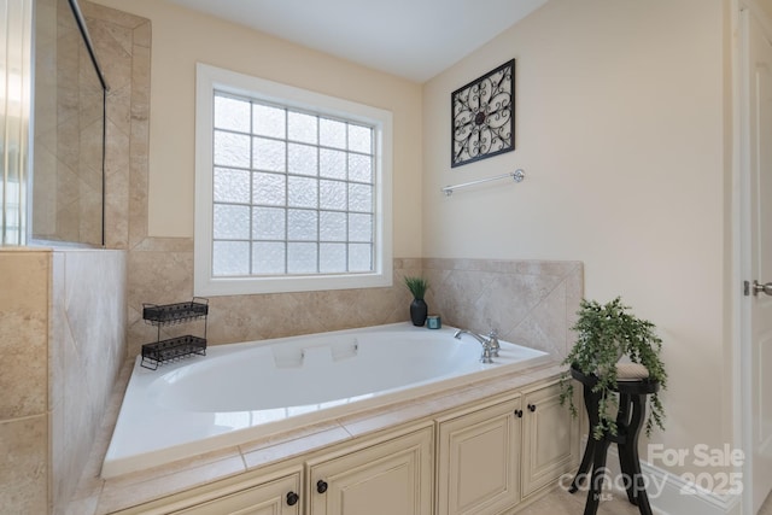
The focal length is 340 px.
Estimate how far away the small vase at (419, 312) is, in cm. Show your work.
Endpoints: (418, 298), (418, 326)
Physical size ~ 21.6 cm
Size in the image = 326 - 298 = 28 px
Depth = focal length * physical size / size in the image = 340 * 21.6 / 28 = 262.3 cm
